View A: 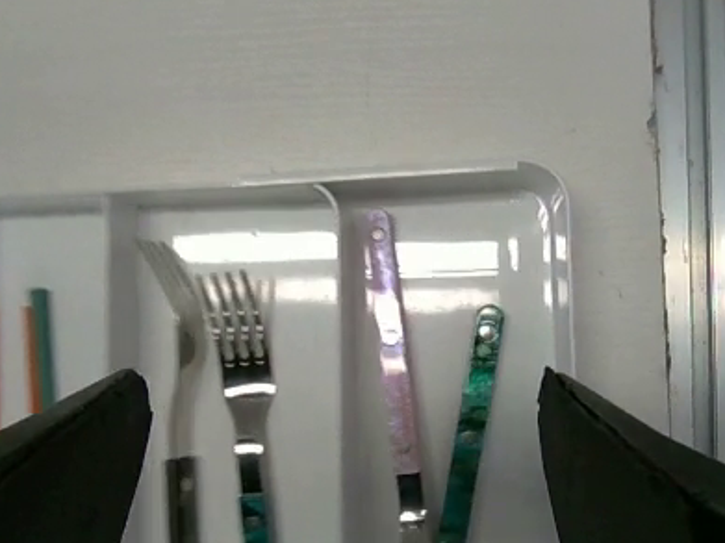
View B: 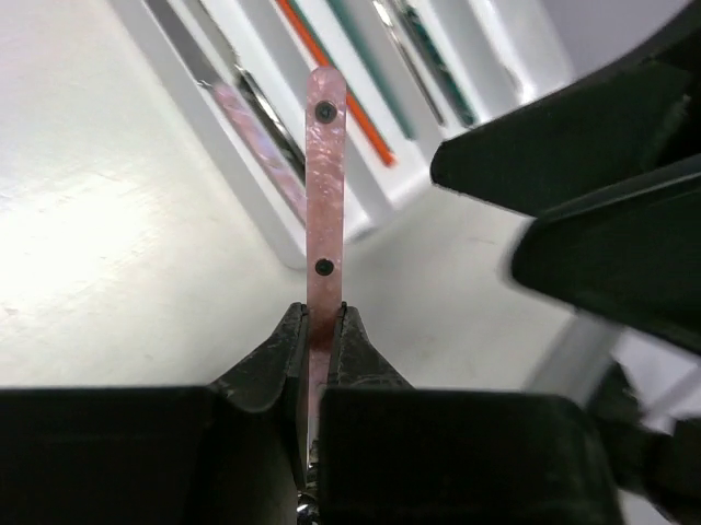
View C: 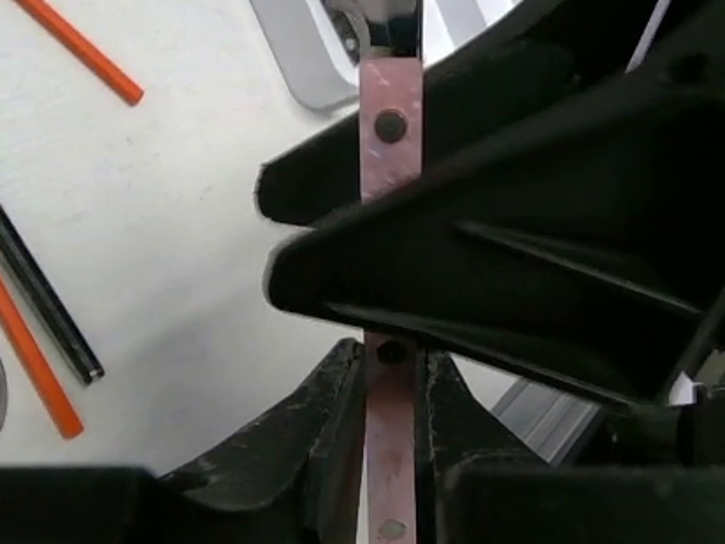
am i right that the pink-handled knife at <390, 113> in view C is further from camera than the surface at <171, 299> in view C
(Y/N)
N

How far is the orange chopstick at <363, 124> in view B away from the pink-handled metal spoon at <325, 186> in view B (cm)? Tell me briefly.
Looks like 22.4 cm.

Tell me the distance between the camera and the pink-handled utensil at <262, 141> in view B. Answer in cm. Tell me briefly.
Approximately 29.0 cm.

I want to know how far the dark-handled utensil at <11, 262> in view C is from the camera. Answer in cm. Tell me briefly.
Around 25.9 cm.

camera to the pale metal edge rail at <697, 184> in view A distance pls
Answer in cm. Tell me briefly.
It's roughly 33.6 cm from the lens.

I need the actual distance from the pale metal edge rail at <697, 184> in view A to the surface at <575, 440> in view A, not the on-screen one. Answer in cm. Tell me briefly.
Estimated: 25.7 cm.

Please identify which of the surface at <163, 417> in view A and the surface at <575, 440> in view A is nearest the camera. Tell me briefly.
Closer: the surface at <575, 440> in view A

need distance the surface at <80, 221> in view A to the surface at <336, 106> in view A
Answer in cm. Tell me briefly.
Roughly 13.3 cm.

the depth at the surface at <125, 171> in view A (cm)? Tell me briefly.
It's 34.9 cm away.

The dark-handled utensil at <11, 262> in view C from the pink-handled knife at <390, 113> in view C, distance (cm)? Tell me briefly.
~18.8 cm

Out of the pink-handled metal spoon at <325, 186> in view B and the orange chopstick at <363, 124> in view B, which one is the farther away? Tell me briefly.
Farther: the orange chopstick

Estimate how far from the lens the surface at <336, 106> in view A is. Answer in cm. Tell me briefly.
Depth: 33.8 cm.

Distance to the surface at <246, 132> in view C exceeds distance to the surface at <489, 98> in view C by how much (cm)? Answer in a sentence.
The surface at <246, 132> in view C is 20.1 cm farther back.

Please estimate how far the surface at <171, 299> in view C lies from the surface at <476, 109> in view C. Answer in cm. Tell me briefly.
About 19.7 cm, straight-line.

